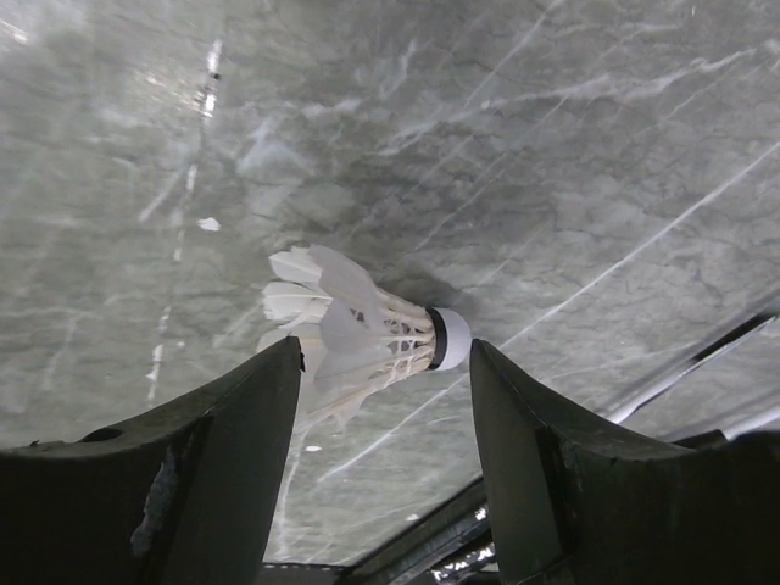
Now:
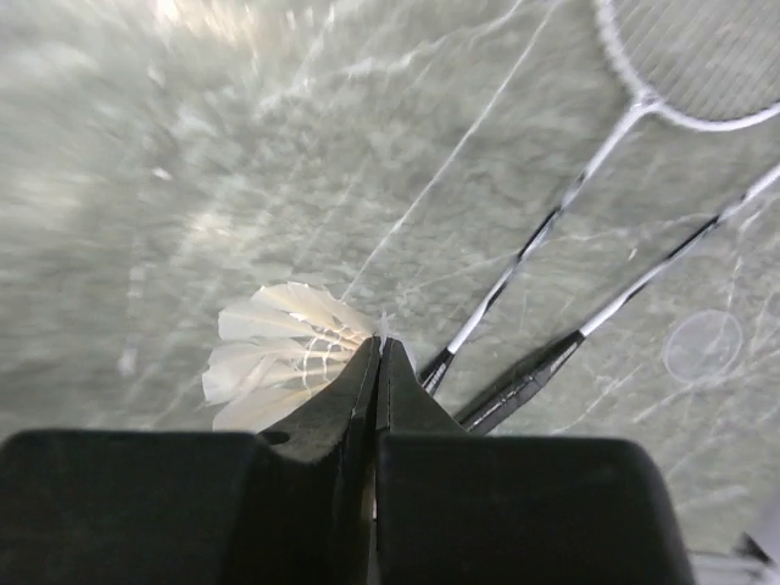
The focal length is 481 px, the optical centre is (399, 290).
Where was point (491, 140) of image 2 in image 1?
[725, 215]
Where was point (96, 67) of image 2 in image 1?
[101, 37]
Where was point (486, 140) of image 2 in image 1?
[718, 215]
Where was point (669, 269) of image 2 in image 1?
out of view
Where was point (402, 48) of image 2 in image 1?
[662, 65]
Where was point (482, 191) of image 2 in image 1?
[679, 278]
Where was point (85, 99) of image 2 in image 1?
[79, 95]
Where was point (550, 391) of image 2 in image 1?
hidden
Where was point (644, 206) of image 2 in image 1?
out of view
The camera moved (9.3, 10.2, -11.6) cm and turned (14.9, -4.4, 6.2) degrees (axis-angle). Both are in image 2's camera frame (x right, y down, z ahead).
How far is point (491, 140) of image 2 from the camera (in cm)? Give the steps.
In image 1: (725, 215)
Lens distortion: small
With the camera's turn undone = (725, 215) rotated by (-14.9, 4.4, -6.2) degrees = (772, 302)
Disparity in x = 772 - 491 = 281 px
Pixels from centre = 772 - 399 = 373 px
Depth = (focal length * move right - pixels from centre * move ahead) / disparity = (481 * 9.3 - 373 * (-11.6)) / 281 = (4473.3 - (-4326.8)) / 281 = 8800.1 / 281 = 31.3 cm
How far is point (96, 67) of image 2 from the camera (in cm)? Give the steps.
In image 1: (101, 37)
Lens distortion: small
With the camera's turn undone = (101, 37) rotated by (-14.9, 4.4, -6.2) degrees = (156, 214)
Disparity in y = 214 - 67 = 147 px
Pixels from centre = 214 - 290 = -76 px
Depth = (focal length * move down - pixels from centre * move ahead) / disparity = (481 * 10.2 - (-76) * (-11.6)) / 147 = (4906.2 - 881.6) / 147 = 4024.6 / 147 = 27.4 cm
